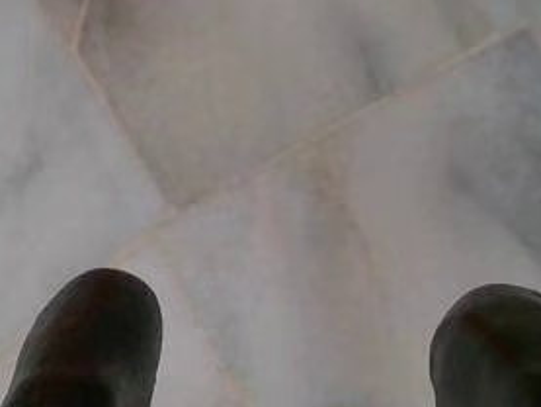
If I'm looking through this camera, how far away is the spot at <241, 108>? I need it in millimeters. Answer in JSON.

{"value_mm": 688}

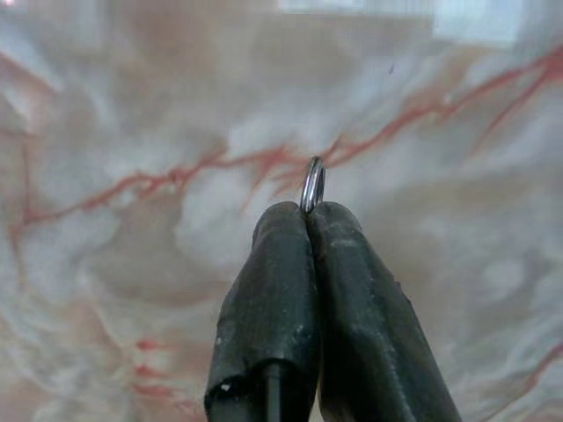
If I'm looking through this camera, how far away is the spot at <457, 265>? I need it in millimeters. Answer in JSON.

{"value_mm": 199}

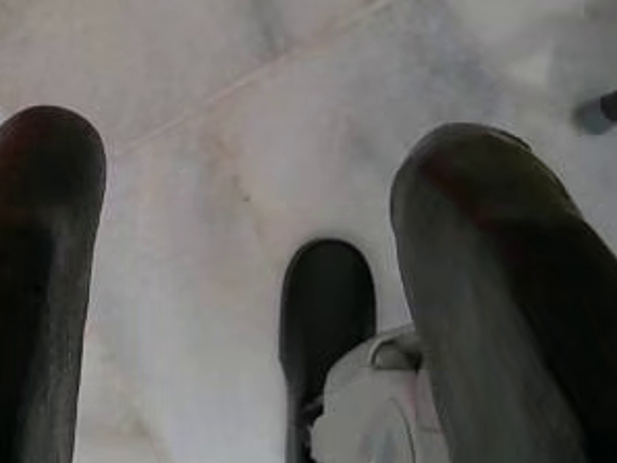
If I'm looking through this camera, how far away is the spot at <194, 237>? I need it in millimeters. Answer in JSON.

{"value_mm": 650}

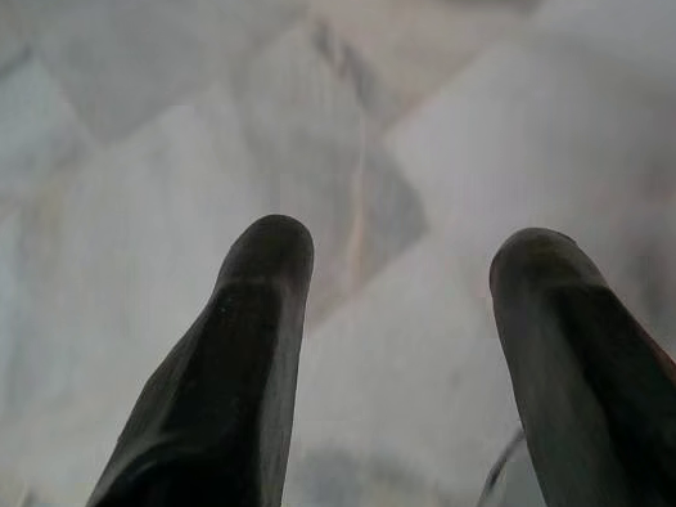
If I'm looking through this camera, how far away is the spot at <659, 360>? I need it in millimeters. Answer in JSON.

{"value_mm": 61}

